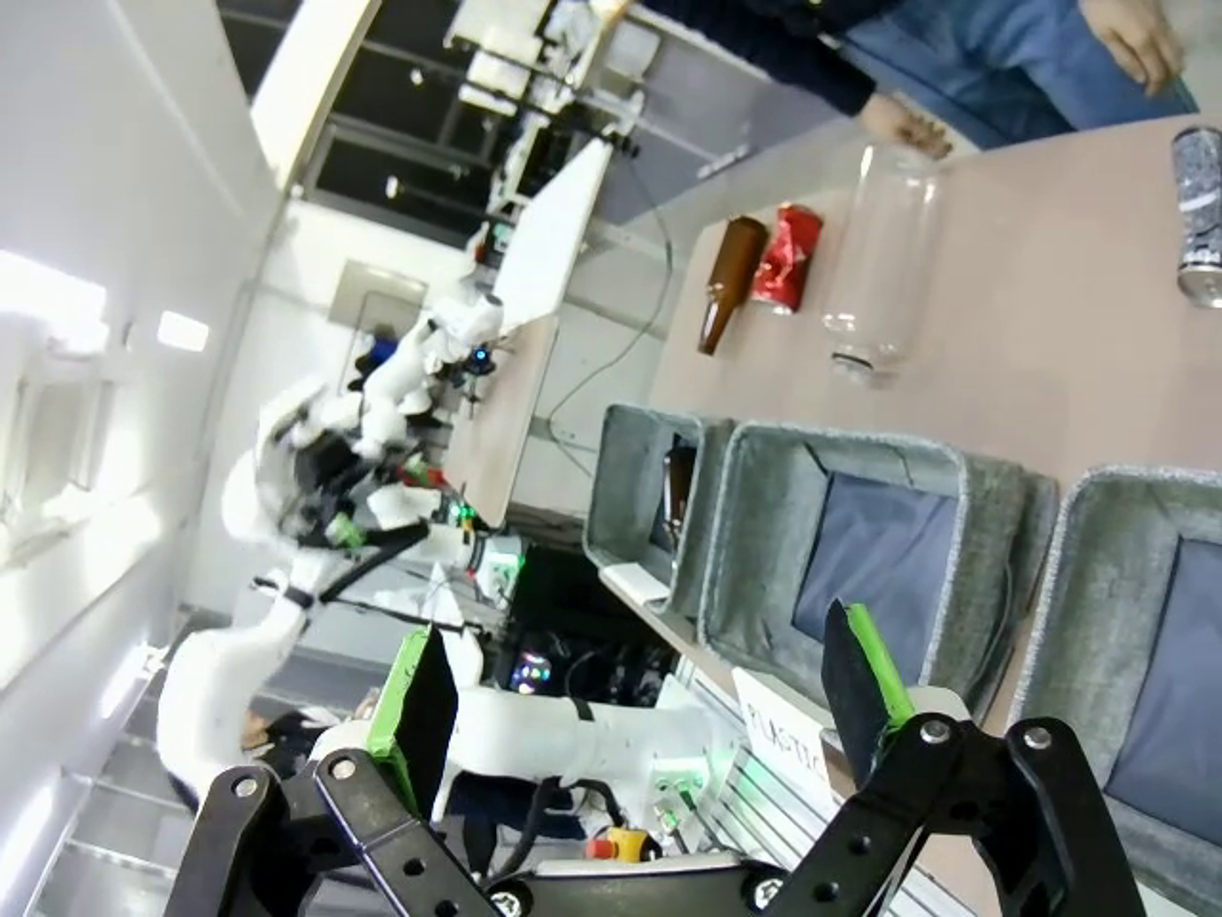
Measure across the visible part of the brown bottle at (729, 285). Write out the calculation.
Physical size ≈ 19.9 cm
Opposite edges: (706, 354), (752, 218)
Apparent size = √((752 - 706)² + (354 - 218)²) = 144 px
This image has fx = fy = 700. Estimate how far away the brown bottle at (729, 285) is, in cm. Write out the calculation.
Depth = focal length · physical size / apparent size = 700 · 19.9 / 144 = 96.7 cm
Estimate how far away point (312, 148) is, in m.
5.066
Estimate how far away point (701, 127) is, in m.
3.311
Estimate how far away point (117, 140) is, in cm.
210.3
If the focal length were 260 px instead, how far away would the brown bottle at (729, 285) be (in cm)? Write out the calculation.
Depth = focal length · physical size / apparent size = 260 · 19.9 / 144 = 35.9 cm
